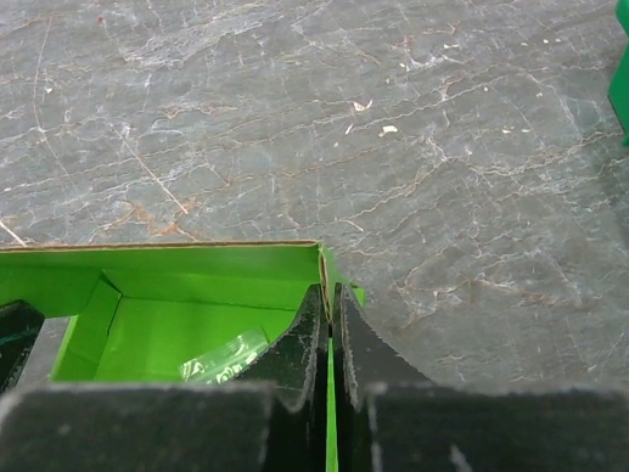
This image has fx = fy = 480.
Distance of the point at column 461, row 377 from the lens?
0.201 meters
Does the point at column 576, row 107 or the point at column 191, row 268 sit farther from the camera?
the point at column 576, row 107
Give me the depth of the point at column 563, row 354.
0.199 meters
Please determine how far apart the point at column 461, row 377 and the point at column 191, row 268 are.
0.124 meters
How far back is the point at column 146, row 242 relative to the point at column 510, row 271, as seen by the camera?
0.037 meters
